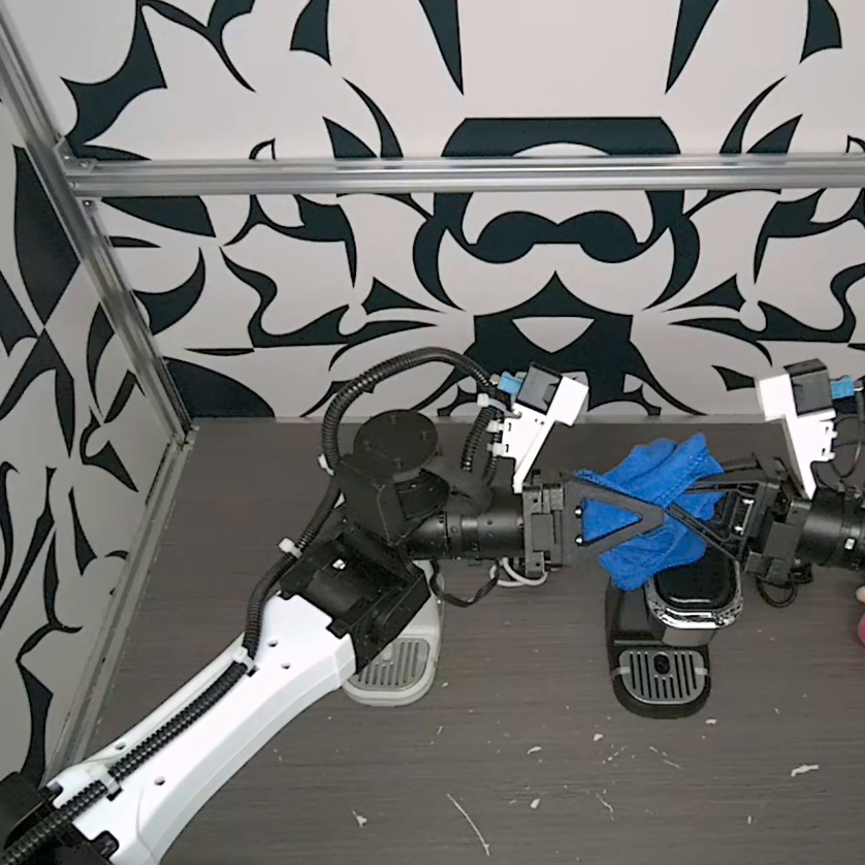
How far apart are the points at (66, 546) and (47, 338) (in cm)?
26.0
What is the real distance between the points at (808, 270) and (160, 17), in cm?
83.2
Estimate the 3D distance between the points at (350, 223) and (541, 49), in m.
0.32
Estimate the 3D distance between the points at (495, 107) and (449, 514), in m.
0.57
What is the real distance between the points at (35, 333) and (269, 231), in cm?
30.2
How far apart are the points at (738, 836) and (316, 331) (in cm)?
84.7
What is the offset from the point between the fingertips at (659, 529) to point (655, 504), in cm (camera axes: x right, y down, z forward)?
-0.5, -1.9, -1.3
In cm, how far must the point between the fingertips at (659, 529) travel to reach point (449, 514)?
15.6
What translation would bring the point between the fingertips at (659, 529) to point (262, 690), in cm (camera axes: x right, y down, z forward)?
-26.0, 9.3, -10.9
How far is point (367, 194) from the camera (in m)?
0.97
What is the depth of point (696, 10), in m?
0.81
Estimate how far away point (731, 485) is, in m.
0.55
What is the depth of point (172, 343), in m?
1.14
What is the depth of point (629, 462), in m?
0.57
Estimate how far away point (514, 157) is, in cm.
93.9
